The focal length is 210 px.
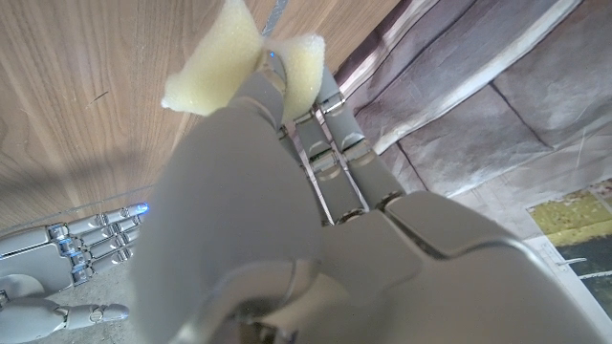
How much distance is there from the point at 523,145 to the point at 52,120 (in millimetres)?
692

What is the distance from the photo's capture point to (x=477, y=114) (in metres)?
0.41

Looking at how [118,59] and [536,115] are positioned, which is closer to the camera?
[118,59]

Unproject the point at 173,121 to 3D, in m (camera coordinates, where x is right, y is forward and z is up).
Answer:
(-0.230, 0.383, 0.092)

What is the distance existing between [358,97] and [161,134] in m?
0.45

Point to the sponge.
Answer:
(239,57)

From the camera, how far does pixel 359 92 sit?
541 mm

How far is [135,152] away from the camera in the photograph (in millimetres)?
406

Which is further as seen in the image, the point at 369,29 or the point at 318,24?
the point at 369,29

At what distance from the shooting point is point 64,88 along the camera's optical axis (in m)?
0.23

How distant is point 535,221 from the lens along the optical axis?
0.34 m

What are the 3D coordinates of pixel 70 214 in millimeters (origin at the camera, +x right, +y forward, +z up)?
(-537, 494, -80)

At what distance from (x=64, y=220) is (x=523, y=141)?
96.5cm

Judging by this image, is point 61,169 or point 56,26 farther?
point 61,169

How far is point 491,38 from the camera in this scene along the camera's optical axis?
372 mm

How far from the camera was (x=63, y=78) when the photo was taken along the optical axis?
224 millimetres

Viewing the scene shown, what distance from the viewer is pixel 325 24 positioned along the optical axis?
0.36 m

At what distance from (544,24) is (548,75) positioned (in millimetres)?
70
